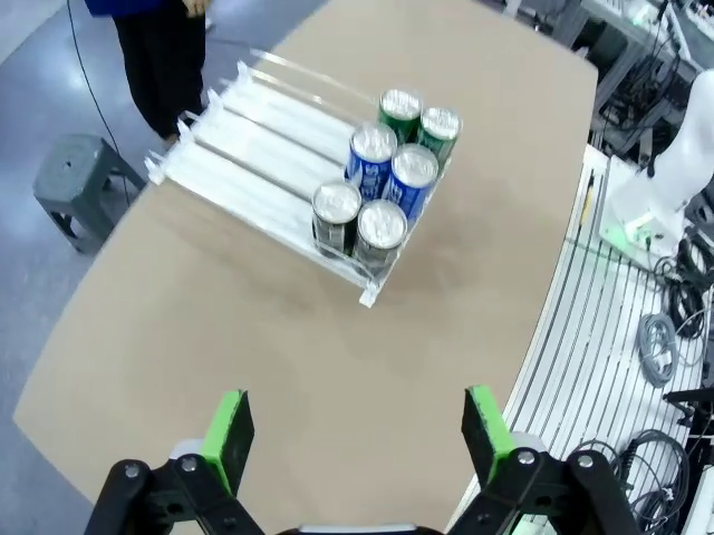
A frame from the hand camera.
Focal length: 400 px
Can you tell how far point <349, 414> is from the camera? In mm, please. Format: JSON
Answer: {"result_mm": 474}
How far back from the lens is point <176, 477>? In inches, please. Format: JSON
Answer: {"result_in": 3.5}
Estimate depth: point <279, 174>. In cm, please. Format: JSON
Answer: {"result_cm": 56.0}
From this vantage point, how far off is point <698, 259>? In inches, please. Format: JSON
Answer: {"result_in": 29.5}
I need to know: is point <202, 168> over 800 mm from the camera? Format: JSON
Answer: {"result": false}
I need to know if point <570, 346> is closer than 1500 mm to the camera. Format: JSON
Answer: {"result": true}
